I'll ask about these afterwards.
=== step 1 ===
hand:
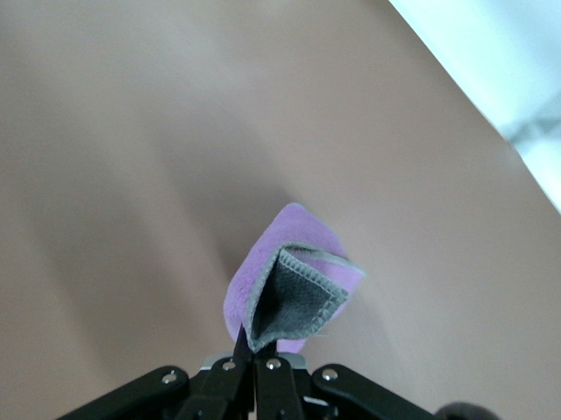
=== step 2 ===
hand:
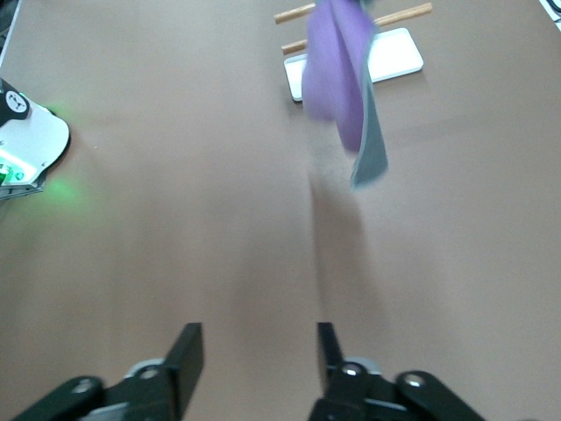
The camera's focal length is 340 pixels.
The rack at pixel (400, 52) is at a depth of 61 centimetres.
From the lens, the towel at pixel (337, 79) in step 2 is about 31 centimetres away.
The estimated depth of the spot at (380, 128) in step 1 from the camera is 40 centimetres.
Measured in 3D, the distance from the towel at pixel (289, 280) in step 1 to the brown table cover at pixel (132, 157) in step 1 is 35 centimetres.
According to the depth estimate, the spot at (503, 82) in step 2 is 56 centimetres from the camera.
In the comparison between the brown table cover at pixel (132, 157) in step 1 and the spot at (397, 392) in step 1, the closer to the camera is the spot at (397, 392) in step 1.
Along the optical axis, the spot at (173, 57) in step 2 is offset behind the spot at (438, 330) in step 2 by 30 centimetres.
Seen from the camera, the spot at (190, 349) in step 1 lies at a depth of 38 centimetres.
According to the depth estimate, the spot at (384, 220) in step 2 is 50 centimetres from the camera.
